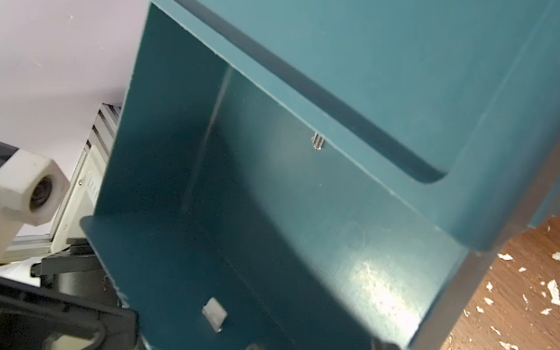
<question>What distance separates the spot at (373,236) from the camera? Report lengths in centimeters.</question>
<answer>19.0 centimeters.</answer>
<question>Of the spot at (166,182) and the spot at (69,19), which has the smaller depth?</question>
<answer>The spot at (166,182).</answer>
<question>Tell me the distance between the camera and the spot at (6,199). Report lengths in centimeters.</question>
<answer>21.8 centimeters.</answer>
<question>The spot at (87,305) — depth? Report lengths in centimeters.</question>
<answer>18.6 centimeters.</answer>
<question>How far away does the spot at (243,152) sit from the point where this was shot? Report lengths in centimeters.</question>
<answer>24.9 centimeters.</answer>
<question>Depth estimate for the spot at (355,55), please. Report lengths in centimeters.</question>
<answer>11.1 centimeters.</answer>
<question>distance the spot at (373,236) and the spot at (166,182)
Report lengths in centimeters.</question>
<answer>15.0 centimeters.</answer>
